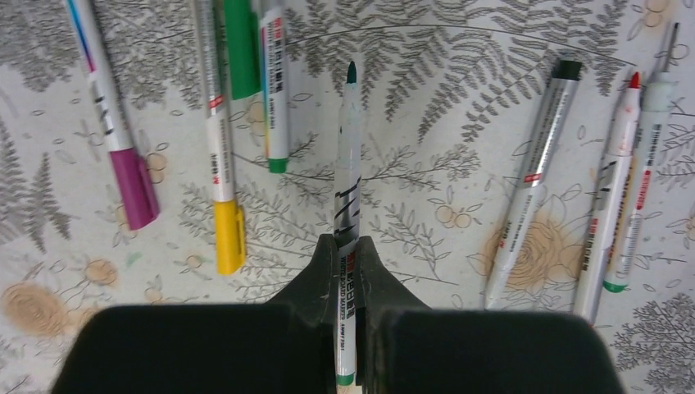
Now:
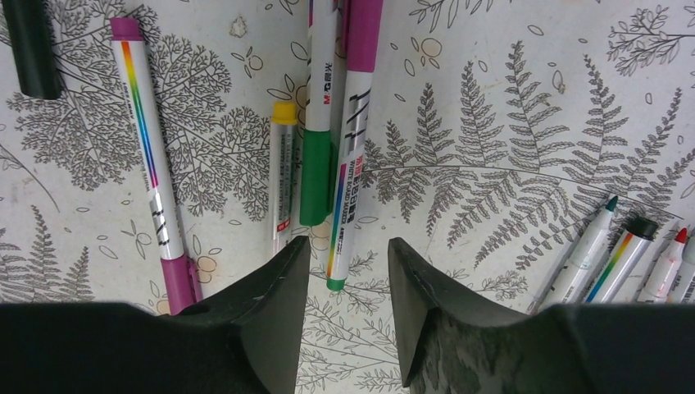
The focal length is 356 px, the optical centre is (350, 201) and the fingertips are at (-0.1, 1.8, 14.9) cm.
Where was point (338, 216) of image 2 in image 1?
[266, 87]
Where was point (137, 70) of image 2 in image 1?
out of view
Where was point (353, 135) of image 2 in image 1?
out of view
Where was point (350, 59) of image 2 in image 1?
out of view
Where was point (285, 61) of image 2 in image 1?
out of view
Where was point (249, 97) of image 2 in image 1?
out of view
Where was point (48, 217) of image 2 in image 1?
[9, 124]
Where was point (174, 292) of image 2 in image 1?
[127, 191]
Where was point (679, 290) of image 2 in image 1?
[643, 145]
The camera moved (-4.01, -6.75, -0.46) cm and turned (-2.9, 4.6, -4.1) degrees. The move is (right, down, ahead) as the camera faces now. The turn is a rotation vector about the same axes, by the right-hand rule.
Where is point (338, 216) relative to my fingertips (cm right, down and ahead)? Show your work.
Same point in image 1: (266, 87)
Lens distortion: small
With the camera's turn undone = (266, 87) rotated by (2.9, -4.6, 4.1) degrees = (243, 57)
Shift in y = 57 - 216 = -159 px
Pixels from centre = 57 - 201 = -144 px
Depth = (focal length * move down - pixels from centre * move ahead) / shift = (356 * (-6.75) - (-144) * (-0.46)) / (-159) = (-2403 - 66.24) / (-159) = -2469.24 / (-159) = 15.5 cm
Right of the camera = (x - centre x) * depth / focal length = (338 - 350) * 15.5 / 356 = -0.5 cm
Down from the camera = (y - centre y) * depth / focal length = (216 - 201) * 15.5 / 356 = 0.7 cm
From the fingertips = (right, down, depth) - fingertips = (-0.5, 0.7, 15.5) - (-0.1, 1.8, 14.9) = (-0.4, -1.1, 0.6) cm
Between the fingers? maybe
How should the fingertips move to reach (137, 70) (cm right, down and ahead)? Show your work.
Same point in image 1: out of view, so can't triangulate
Depth ~ 13.1 cm
Right of the camera ~ -8.0 cm
Down from the camera ~ -4.9 cm
From the fingertips = (right, down, depth) - fingertips = (-8.0, -4.9, 13.1) - (-0.1, 1.8, 14.9) = (-7.9, -6.7, -1.8) cm
Between the fingers? no
